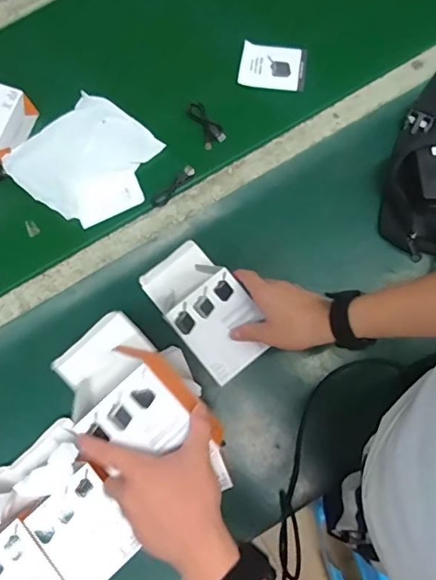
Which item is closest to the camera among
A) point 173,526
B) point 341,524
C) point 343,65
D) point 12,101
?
point 173,526

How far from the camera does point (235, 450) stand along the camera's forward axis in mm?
622

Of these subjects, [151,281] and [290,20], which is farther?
[290,20]

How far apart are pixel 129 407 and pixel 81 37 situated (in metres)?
0.666

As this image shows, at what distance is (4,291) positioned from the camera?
665mm

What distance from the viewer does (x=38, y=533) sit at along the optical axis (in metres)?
0.553

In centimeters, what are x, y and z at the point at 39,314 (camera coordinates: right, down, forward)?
(-25.4, 3.4, 66.0)

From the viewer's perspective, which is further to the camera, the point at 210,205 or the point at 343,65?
the point at 343,65

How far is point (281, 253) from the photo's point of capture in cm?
67.1

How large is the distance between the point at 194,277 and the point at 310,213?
189 millimetres

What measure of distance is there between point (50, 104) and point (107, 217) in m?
0.297

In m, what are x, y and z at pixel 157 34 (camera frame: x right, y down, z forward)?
(-0.117, -0.497, 0.883)

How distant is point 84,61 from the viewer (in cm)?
81.7

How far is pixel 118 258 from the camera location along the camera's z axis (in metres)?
0.665

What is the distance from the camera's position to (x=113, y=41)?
0.821 m

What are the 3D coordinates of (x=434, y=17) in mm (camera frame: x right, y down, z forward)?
(539, -681, 1160)

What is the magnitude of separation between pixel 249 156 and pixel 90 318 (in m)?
0.330

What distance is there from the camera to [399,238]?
0.667 meters

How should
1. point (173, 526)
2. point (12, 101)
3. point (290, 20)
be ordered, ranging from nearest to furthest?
point (173, 526) < point (12, 101) < point (290, 20)

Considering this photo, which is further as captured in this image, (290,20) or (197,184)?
(290,20)

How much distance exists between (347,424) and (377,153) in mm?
383

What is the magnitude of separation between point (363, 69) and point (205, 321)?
1148 millimetres

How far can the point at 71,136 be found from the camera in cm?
65.7
